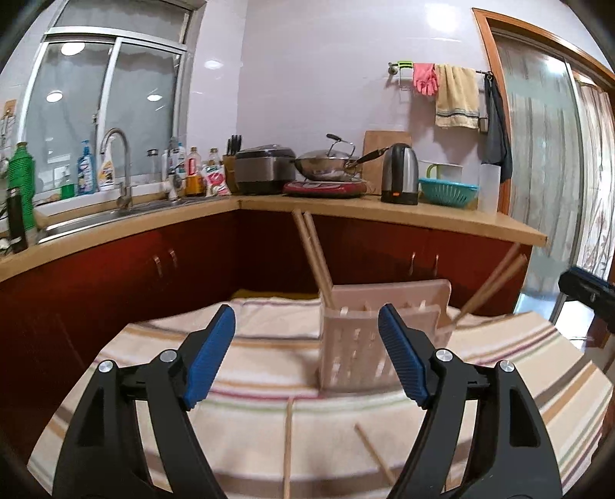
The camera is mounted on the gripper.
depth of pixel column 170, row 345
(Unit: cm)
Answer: 35.4
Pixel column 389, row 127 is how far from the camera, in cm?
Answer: 109.9
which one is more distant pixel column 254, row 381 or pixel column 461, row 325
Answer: pixel column 461, row 325
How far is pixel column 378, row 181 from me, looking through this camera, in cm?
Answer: 113.7
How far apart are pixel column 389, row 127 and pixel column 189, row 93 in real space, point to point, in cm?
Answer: 122.2
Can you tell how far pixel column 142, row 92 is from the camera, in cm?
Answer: 96.9
